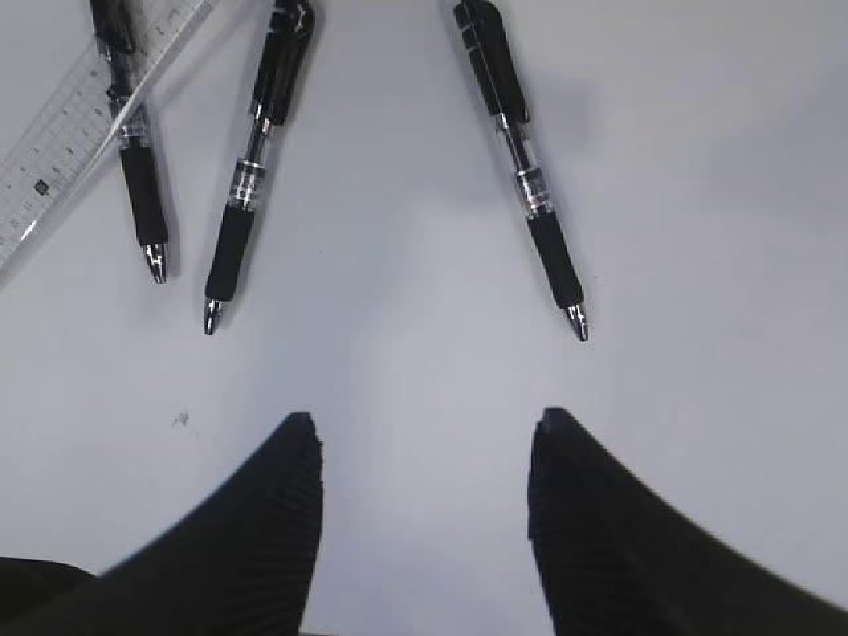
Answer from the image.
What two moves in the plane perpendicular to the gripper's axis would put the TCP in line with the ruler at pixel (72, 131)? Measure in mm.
left by 133 mm, then up by 24 mm

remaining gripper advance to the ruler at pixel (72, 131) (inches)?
6.5 in

